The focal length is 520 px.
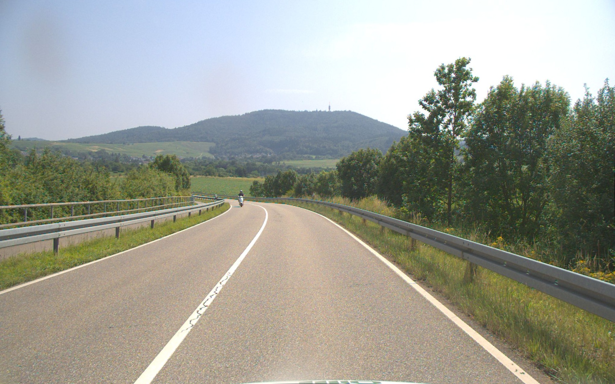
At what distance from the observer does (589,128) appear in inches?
388

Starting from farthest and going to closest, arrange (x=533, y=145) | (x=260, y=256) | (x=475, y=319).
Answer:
1. (x=533, y=145)
2. (x=260, y=256)
3. (x=475, y=319)

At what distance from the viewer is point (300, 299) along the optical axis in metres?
7.14

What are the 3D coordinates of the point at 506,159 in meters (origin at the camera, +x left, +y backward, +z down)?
(-6.51, -17.39, -0.93)

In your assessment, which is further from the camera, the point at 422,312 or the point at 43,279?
the point at 43,279

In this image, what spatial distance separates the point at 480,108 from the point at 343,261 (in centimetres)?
1058

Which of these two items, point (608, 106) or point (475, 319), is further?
point (608, 106)

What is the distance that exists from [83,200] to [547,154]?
2192 cm

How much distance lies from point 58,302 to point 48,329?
1.28 m

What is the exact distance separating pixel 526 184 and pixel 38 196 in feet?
59.9

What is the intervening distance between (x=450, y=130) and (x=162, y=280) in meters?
15.3

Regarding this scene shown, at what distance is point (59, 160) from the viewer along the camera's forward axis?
2441 centimetres

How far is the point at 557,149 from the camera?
10.8 meters

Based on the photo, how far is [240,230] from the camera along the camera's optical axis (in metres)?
19.8

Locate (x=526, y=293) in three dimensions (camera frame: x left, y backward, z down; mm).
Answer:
(-2893, -6991, 1351)

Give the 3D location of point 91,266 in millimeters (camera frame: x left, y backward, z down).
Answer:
(4365, -10227, 1468)

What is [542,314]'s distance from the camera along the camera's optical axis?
5.00 metres

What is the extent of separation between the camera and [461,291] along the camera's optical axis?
23.4 ft

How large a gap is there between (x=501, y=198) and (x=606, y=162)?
7.85 meters

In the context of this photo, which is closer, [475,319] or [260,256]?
[475,319]

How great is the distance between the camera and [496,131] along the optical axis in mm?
20958

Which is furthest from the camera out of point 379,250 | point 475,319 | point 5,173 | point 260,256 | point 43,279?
point 5,173

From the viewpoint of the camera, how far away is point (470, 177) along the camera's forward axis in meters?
18.8
